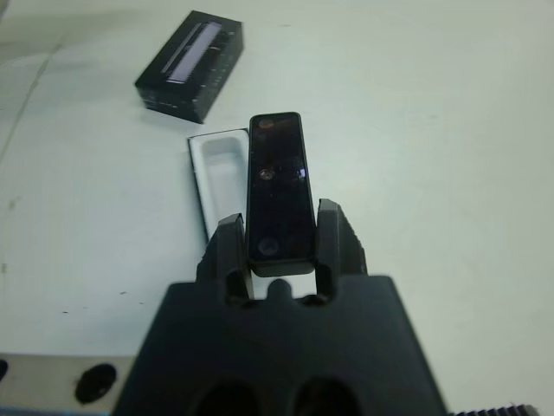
The camera is separated from the surface at x=467, y=62 by 29.7cm.
The range from the camera to the surface at x=419, y=250 is 19.8cm.
The surface at x=213, y=347 and the surface at x=167, y=208 are 16.8cm apart.
By my estimate, the surface at x=484, y=277 is 19.3cm from the camera.
Between the surface at x=467, y=62 and the surface at x=484, y=277, the distance is 26.0cm.
In the real scene, the surface at x=196, y=204 and the surface at x=522, y=337 are separated by 25.7cm, point to point.
